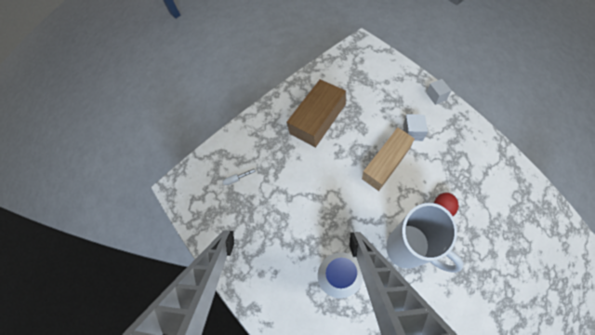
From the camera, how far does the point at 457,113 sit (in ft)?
1.574

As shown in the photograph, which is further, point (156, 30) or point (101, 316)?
point (156, 30)

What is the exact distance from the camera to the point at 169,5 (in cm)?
178.0

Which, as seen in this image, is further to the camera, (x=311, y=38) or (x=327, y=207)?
(x=311, y=38)

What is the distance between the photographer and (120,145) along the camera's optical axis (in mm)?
1489

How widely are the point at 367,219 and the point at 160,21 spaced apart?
2.237 metres

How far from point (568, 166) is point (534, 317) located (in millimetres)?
1334

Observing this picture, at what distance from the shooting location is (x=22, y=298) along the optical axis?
22.9 centimetres

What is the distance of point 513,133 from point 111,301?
168.2cm

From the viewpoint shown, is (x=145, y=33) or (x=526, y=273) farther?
(x=145, y=33)

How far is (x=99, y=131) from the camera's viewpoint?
156.2cm

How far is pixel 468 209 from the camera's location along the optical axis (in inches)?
16.20

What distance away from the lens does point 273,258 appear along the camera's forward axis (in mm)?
424

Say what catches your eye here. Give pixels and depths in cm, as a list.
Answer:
- block (388, 159): 42.8 cm
- mug (425, 239): 40.1 cm
- plug (236, 177): 47.0 cm
- bottle (339, 275): 26.4 cm
- ball (448, 202): 38.3 cm

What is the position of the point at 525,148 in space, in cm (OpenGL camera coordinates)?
(114.3, 9.5, -118.3)

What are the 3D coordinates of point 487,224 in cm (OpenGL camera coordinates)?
(30.0, -9.0, -39.7)

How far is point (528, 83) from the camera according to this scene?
1.328m

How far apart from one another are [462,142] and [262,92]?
3.879 feet
